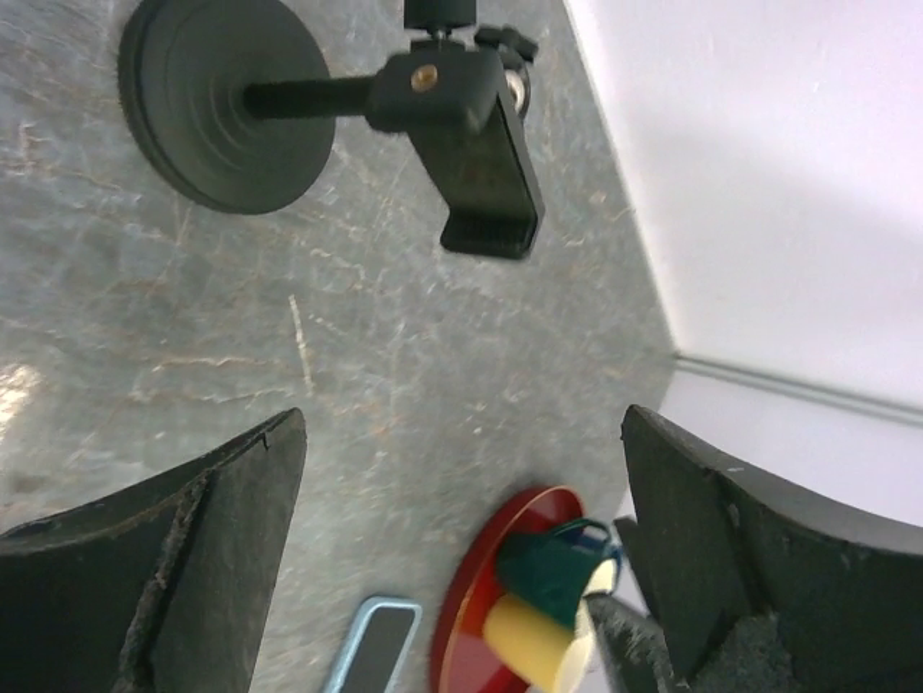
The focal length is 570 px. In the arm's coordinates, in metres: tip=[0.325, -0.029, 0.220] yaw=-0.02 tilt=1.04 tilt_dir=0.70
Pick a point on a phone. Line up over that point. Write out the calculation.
Phone: pixel (377, 646)
Going straight down, the gripper lands at: (131, 316)
Offset right in the picture ~ 0.147 m
Offset up in the picture ~ -0.311 m
Picture right, in the arm's axes = (cos(yaw), sin(yaw)) = (cos(-0.02), sin(-0.02)) = (1.000, -0.020)
Picture up, in the arm's axes = (-sin(yaw), cos(yaw)) = (0.020, 1.000)
Move = offset right * picture right + offset up * picture up = 0.147 * (1.000, -0.020) + (-0.311) * (0.020, 1.000) = (0.141, -0.314) m
New position = tip + move = (0.325, -0.029) + (0.141, -0.314) = (0.466, -0.343) m
Length of the move = sqrt(0.141**2 + (-0.314)**2) = 0.344 m
Lined up before moving (within 0.02 m)? 0.344 >= 0.02, so no
